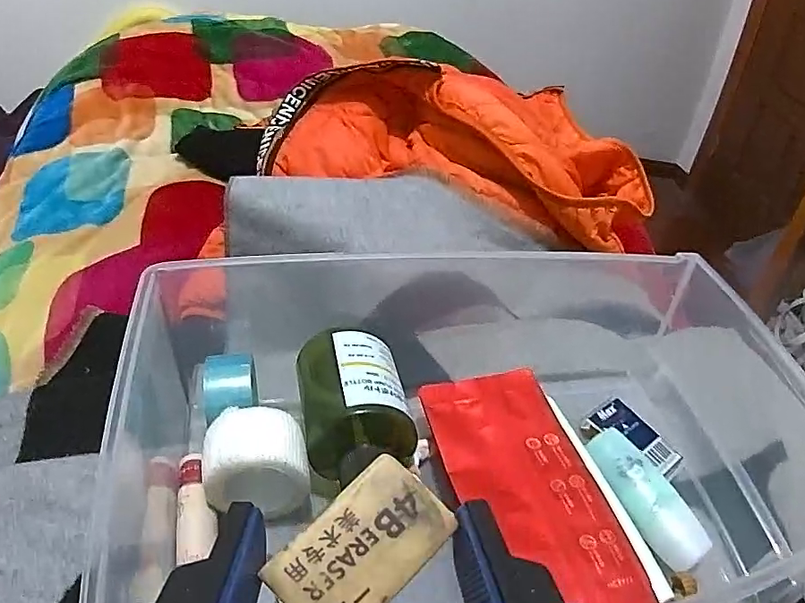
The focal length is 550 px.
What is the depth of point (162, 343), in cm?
19.9
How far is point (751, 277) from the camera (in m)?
1.410
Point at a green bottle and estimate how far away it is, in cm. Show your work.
Pixel: (350, 386)
Opposite edges: (303, 418), (401, 386)
Size in the image = sqrt((401 - 303)**2 + (418 - 386)**2) = 103 px
Actual size ~ 3.8 cm
Depth = focal length * actual size / size in the image = 550 * 3.8 / 103 = 20.3 cm
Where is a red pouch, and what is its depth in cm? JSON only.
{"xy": [499, 439], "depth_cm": 21.1}
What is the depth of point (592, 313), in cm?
24.6
